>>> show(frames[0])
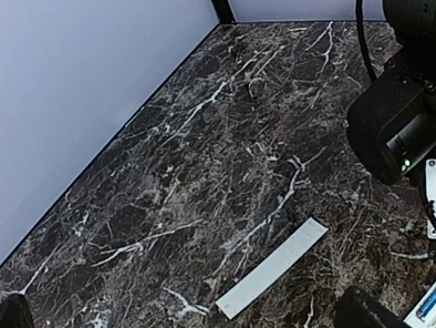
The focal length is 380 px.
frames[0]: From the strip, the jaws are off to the left as seen in the photo.
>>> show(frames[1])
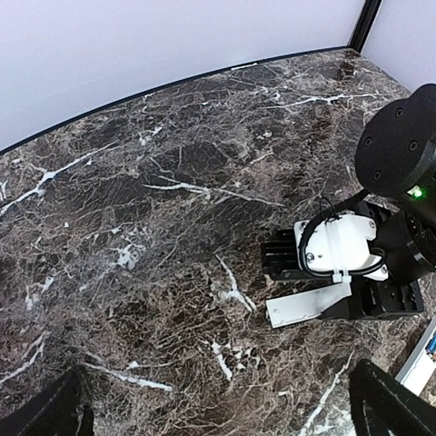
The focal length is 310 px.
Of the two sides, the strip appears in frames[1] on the right.
